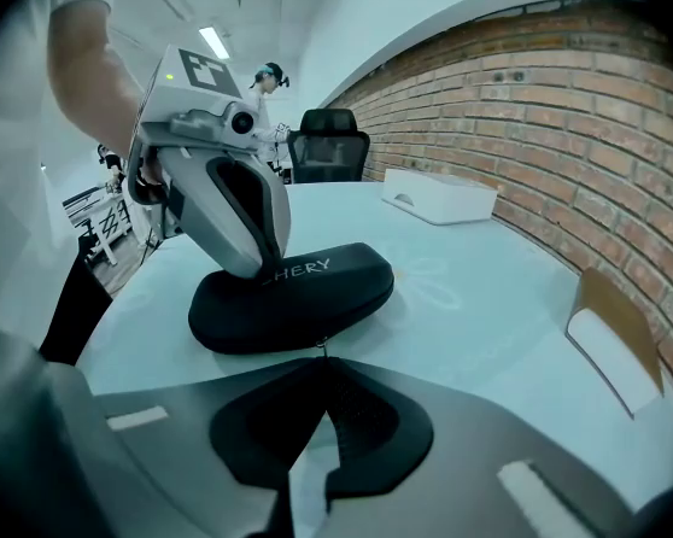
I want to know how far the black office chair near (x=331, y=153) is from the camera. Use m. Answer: Estimated at 1.036 metres.
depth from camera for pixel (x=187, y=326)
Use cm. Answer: 13.6 centimetres, roughly.
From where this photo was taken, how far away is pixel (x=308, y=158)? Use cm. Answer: Around 104.9 centimetres.
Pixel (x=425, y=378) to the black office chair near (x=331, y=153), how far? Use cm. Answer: Roughly 122.7 centimetres in a straight line.
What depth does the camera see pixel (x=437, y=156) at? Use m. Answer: Depth: 0.630 metres.
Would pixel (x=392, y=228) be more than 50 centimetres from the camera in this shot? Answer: No
